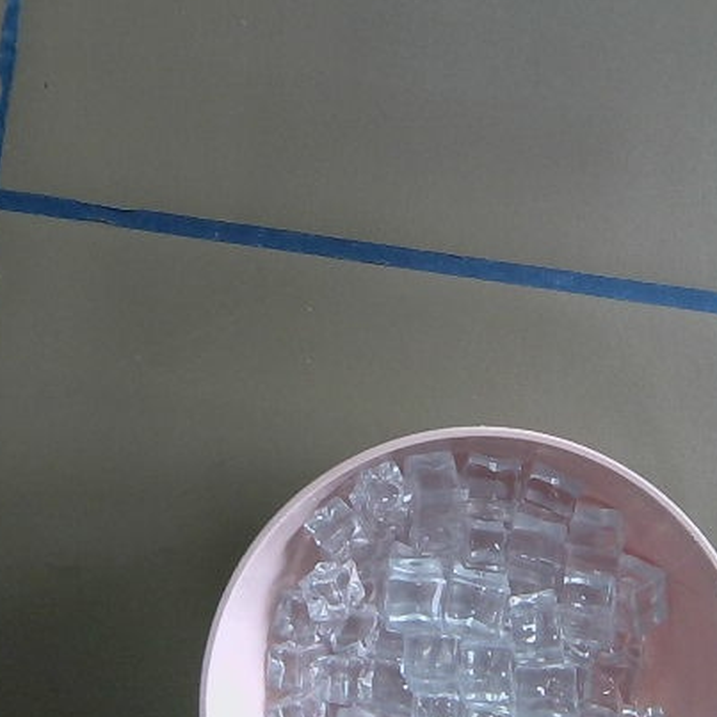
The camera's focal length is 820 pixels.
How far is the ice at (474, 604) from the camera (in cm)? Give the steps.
True size ~ 2.5 cm
Edge pixels: (469, 632), (482, 571)
Size in pixels = sqrt((482 - 469)**2 + (632 - 571)**2) = 62 px
Depth = focal length * true size / size in pixels = 820 * 2.5 / 62 = 33.1 cm
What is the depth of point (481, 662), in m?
0.335
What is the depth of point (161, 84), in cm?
39.8
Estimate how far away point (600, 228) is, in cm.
39.1
